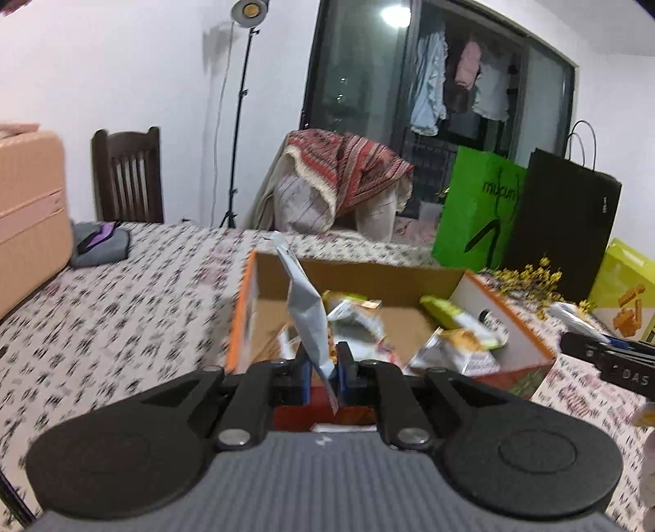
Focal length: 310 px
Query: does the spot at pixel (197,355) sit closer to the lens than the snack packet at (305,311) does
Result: no
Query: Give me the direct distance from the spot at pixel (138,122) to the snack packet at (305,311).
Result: about 1.112 m
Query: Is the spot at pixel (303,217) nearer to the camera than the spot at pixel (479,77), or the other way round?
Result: the spot at pixel (303,217)
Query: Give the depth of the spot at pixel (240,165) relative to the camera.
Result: about 1.639 m
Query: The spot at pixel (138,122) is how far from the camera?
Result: about 0.837 m
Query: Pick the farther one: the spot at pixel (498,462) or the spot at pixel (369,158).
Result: the spot at pixel (369,158)
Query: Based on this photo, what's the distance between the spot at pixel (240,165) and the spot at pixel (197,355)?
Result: about 1.551 m
